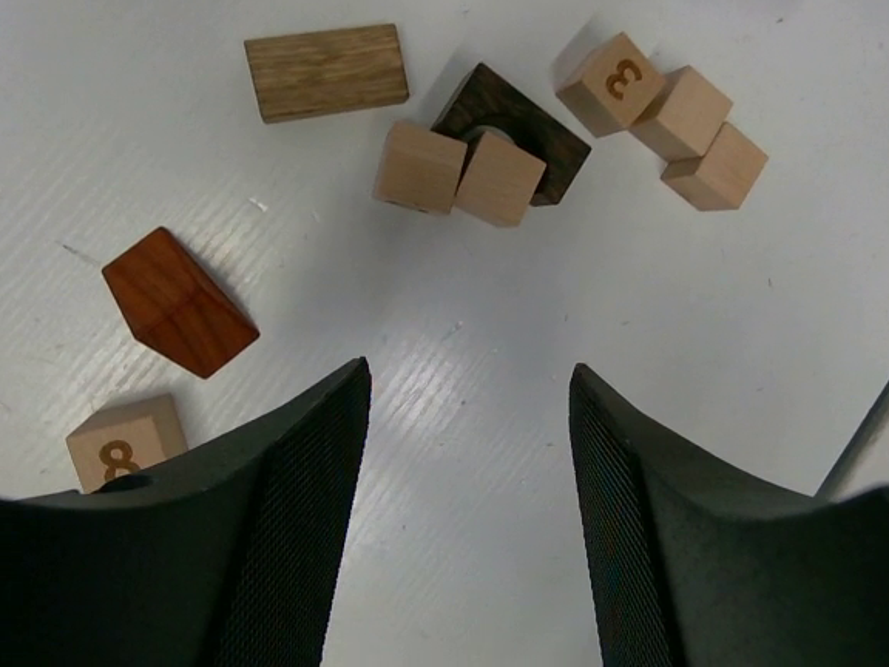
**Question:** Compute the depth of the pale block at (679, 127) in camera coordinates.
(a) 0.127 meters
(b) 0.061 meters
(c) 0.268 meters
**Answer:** c

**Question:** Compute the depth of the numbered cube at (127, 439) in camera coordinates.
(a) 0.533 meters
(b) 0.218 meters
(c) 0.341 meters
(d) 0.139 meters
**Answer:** b

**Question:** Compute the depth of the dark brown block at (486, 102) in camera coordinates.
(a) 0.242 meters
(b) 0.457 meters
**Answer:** a

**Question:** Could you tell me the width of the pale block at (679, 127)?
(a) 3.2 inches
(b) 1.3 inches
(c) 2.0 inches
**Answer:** b

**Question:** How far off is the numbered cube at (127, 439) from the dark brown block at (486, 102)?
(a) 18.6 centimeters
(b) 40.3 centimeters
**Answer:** a

